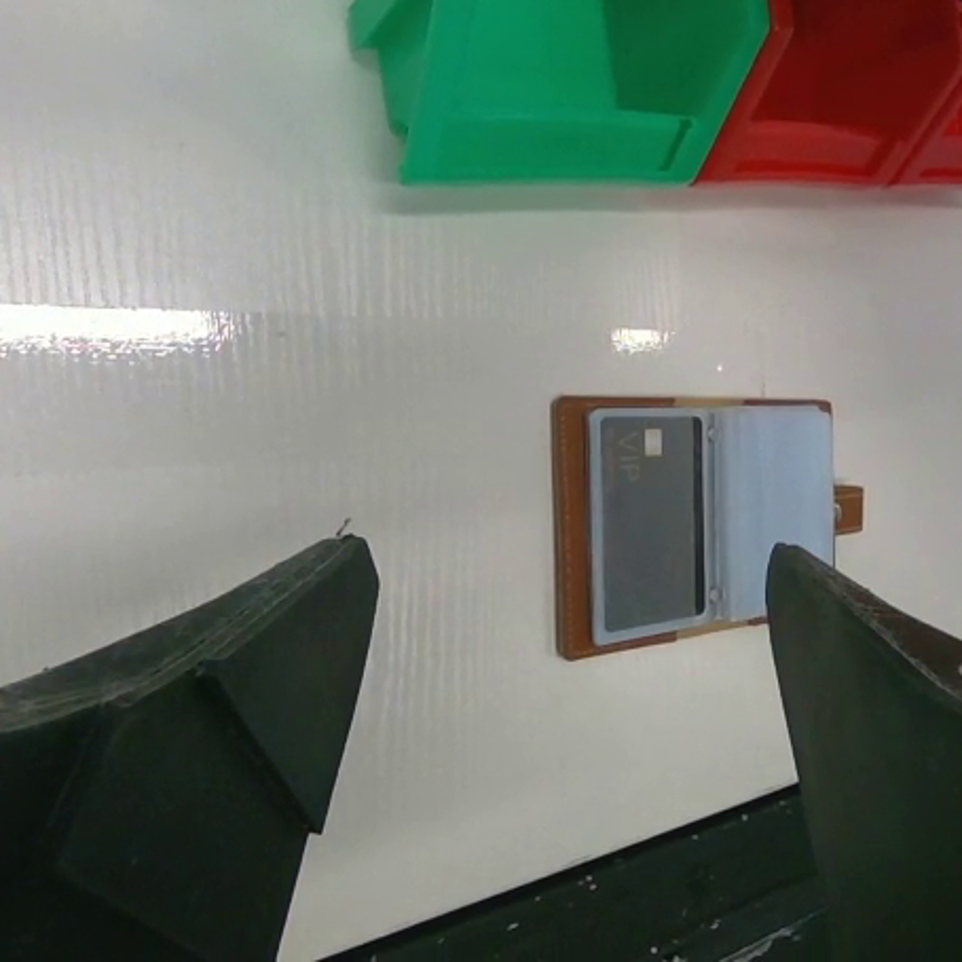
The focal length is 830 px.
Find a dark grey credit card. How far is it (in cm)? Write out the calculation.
Position in the image: (652, 453)
Endpoints: (651, 416), (655, 621)
Apparent span = sqrt((655 - 651)^2 + (621 - 416)^2) = 205 px
Real span ≈ 8.4 cm
Depth = focal length * real span / apparent span = 830 * 8.4 / 205 = 34.0 cm
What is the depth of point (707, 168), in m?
0.318
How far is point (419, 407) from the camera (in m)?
0.293
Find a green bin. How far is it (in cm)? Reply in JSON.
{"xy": [580, 64], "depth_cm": 32.5}
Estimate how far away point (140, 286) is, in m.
0.244
